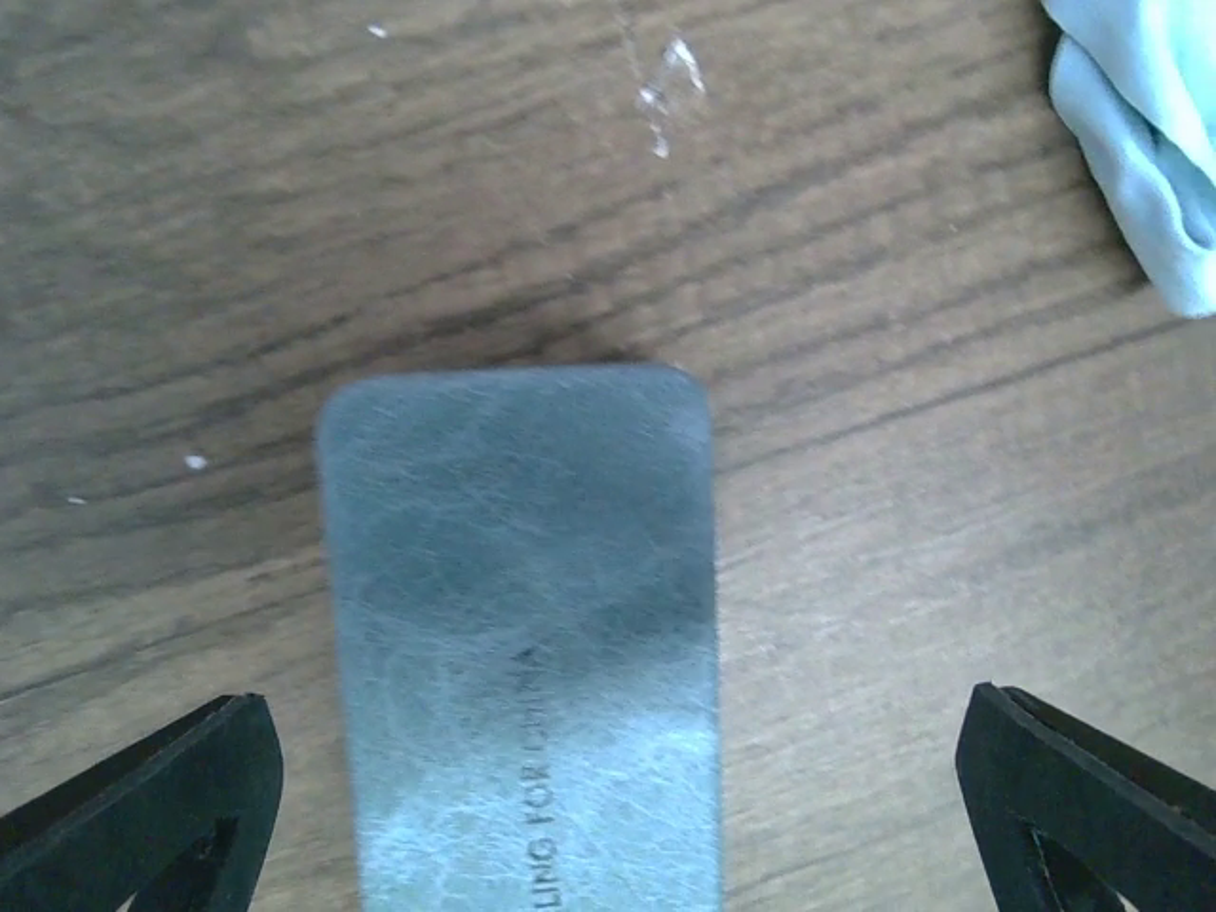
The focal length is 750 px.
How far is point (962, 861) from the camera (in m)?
0.180
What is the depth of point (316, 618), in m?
0.156
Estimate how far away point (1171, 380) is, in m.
0.171
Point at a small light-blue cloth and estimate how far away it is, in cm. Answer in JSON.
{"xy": [1133, 67], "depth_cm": 14.2}
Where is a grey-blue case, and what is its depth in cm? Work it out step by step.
Location: (521, 513)
Endpoints: (339, 648), (715, 636)
Size in the image = √((715 − 339)² + (648 − 636)²) = 376 px
Physical size ≈ 6.2 cm
Distance = focal length × physical size ÷ size in the image = 750 × 6.2 ÷ 376 = 12.4 cm
